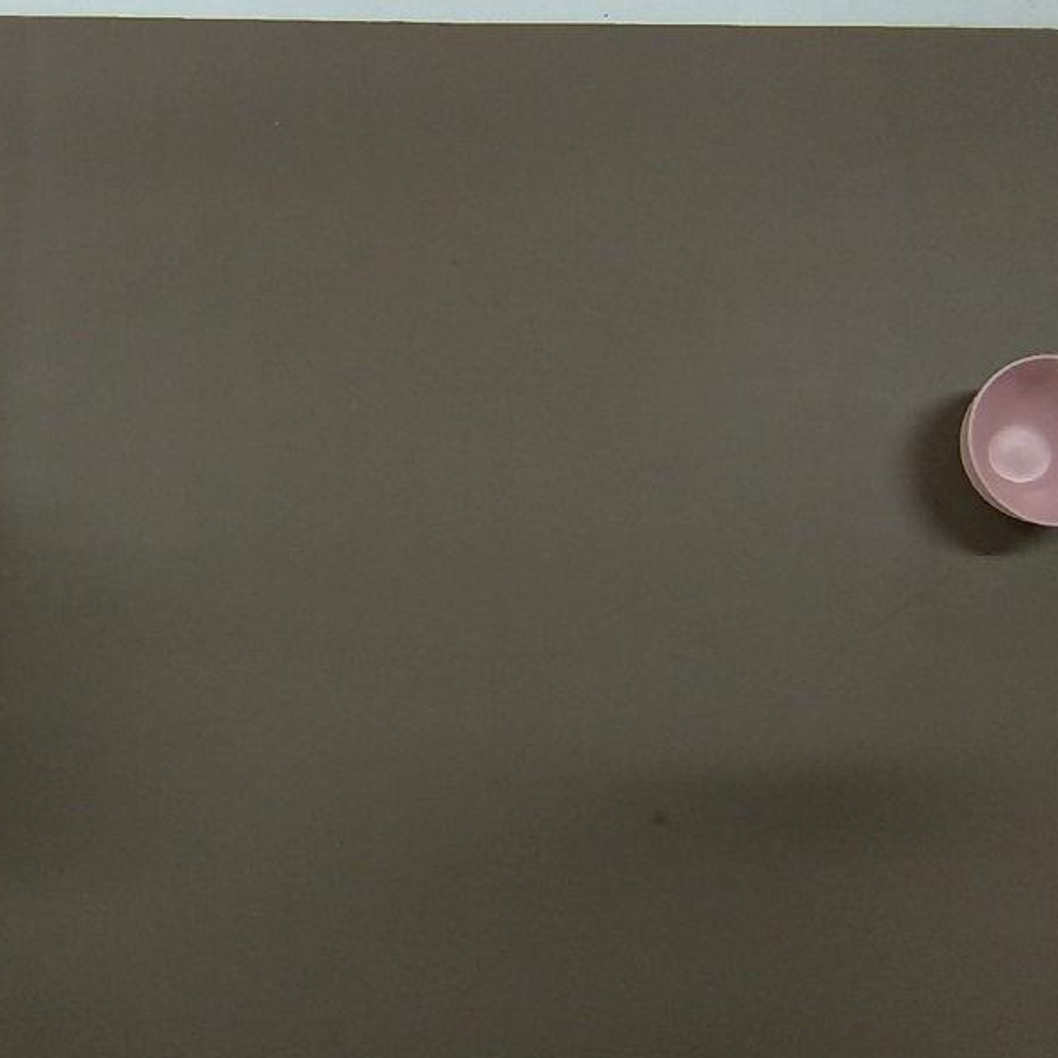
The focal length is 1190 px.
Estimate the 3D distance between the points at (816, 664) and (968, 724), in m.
0.115
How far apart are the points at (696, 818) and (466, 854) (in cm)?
16.6
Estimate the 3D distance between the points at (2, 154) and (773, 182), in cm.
58.9
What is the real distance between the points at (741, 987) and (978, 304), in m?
0.530
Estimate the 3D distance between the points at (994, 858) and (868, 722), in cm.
12.7
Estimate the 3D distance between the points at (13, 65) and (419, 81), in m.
0.315
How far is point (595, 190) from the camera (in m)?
0.919
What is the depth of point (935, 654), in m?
0.862
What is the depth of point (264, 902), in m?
0.840
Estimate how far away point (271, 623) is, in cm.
86.0
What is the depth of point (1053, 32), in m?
0.936
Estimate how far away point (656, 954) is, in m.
0.841
